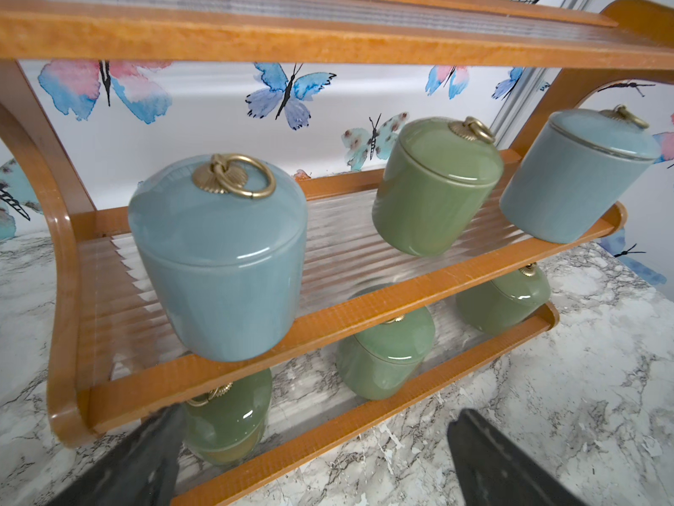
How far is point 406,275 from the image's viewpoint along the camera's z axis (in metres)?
0.224

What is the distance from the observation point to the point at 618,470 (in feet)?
1.077

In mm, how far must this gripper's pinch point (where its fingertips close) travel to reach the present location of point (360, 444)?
231

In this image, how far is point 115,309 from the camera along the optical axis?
15.8cm

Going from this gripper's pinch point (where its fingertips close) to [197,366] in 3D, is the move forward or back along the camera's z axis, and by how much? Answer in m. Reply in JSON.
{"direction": "forward", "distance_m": 0.052}

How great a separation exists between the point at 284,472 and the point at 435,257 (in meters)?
0.215

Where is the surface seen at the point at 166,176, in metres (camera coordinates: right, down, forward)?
(-0.070, -0.029, 0.112)

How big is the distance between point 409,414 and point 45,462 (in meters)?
0.339

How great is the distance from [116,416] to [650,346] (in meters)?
0.654

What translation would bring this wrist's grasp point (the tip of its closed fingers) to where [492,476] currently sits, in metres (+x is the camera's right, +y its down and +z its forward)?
(0.048, 0.003, -0.018)

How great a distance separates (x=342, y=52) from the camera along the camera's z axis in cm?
10.0

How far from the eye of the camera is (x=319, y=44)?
0.311 ft

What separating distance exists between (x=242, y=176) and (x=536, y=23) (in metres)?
0.253

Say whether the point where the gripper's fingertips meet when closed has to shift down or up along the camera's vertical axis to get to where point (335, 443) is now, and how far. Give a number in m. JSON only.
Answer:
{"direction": "down", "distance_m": 0.113}

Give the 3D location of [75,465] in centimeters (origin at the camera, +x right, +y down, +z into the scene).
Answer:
(-22.4, 16.9, 22.1)

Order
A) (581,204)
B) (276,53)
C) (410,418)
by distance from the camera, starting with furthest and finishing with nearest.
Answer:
1. (410,418)
2. (581,204)
3. (276,53)

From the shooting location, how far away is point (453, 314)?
40.3 centimetres

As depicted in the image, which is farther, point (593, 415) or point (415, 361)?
point (593, 415)

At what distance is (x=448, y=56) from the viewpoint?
12.4 cm

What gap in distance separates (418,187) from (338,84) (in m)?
0.319

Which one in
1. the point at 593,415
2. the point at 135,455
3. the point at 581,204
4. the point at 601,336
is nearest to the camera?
the point at 135,455

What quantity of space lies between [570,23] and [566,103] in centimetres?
11.5

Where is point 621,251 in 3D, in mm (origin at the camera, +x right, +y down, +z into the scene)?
(570, -2, 621)

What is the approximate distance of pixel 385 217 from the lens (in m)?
0.231

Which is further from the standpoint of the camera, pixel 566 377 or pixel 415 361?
pixel 566 377

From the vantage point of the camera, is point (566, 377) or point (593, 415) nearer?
point (593, 415)

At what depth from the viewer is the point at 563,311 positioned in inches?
18.16
